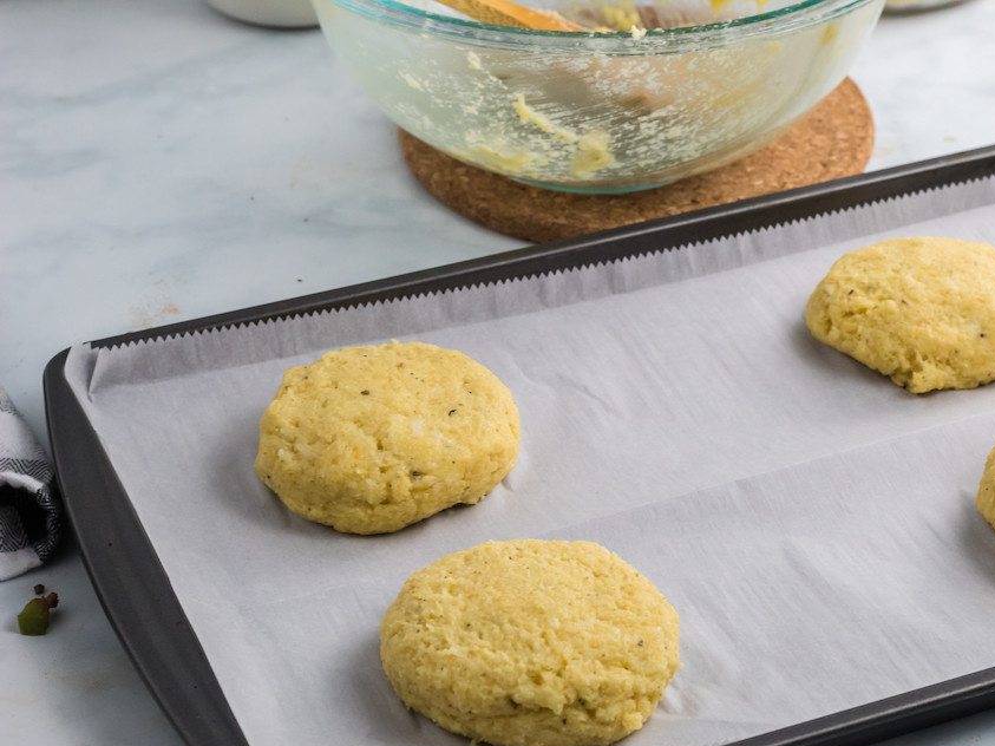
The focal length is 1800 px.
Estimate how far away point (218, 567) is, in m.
0.601
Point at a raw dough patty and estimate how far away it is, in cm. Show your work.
Position in the image: (531, 645)
Edges: (381, 637), (678, 652)
Span in the image = √((678 − 381)² + (652 − 637)²) = 297 px
Real span ≈ 9.3 cm
Distance = focal length × real span ÷ span in the image = 1800 × 9.3 ÷ 297 = 56.4 cm
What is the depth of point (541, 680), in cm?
55.2
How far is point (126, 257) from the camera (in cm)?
74.3
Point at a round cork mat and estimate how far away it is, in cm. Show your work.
Position in the image: (591, 213)
Edges: (429, 191), (870, 148)
Span in the image = √((870 − 429)² + (191 − 148)²) = 443 px
Real span ≈ 18.6 cm
Distance = focal length × real span ÷ span in the image = 1800 × 18.6 ÷ 443 = 75.6 cm
